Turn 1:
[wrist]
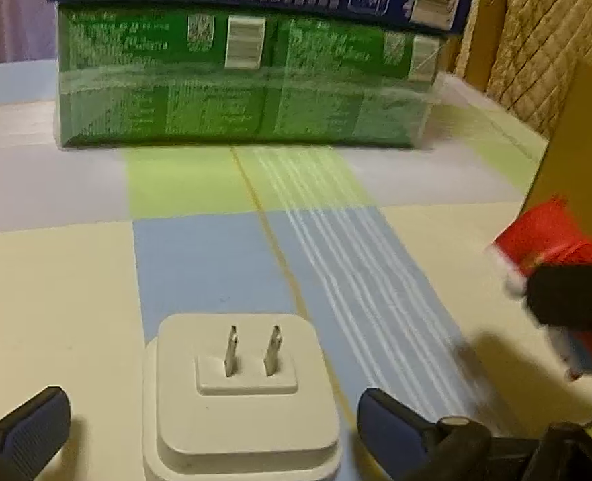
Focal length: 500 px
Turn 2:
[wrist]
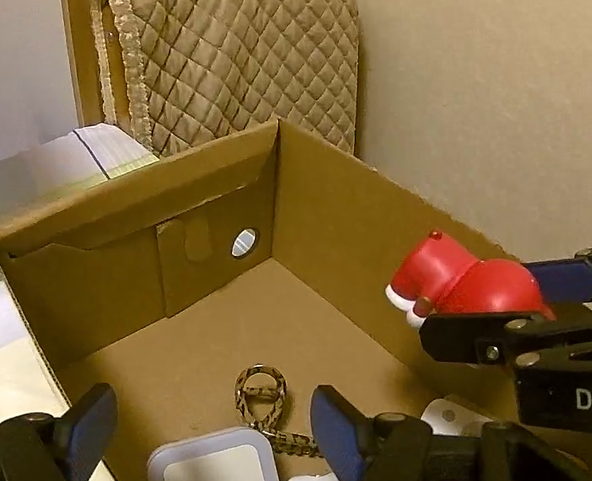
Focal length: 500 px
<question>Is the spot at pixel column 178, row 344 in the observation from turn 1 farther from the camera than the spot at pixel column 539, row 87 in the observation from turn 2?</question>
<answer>no</answer>
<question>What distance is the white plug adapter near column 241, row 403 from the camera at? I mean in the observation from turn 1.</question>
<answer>14cm</answer>
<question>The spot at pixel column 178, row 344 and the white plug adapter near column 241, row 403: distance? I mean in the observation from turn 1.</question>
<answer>3cm</answer>
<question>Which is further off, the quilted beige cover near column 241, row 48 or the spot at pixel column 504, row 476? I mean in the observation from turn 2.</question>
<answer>the quilted beige cover near column 241, row 48</answer>
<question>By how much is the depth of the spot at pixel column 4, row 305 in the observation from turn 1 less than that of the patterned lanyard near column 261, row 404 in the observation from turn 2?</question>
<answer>13cm</answer>
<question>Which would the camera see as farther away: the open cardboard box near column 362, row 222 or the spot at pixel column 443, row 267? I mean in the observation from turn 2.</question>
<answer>the open cardboard box near column 362, row 222</answer>
